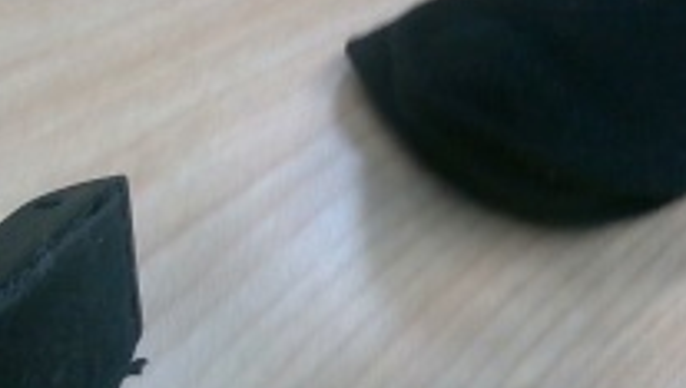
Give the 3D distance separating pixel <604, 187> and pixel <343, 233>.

0.060 meters

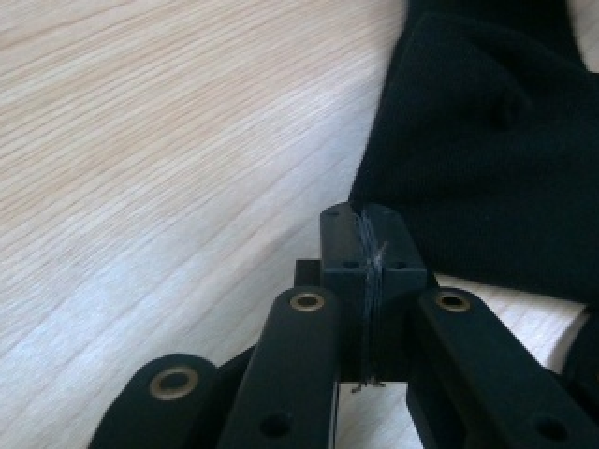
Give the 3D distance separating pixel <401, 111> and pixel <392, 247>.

0.049 meters

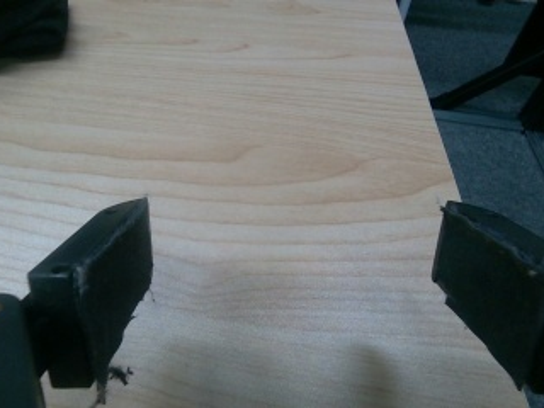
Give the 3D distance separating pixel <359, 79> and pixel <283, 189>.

0.103 meters

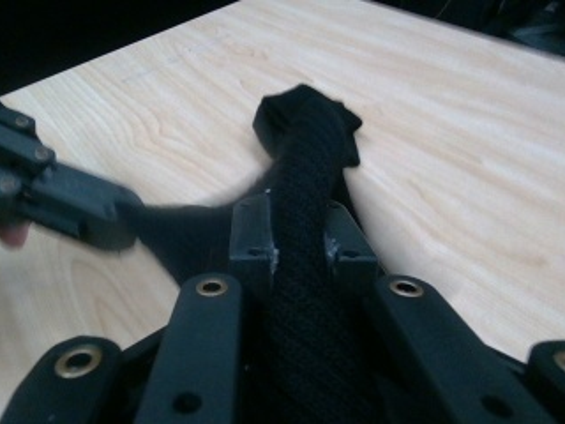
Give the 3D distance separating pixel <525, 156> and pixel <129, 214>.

0.303 meters

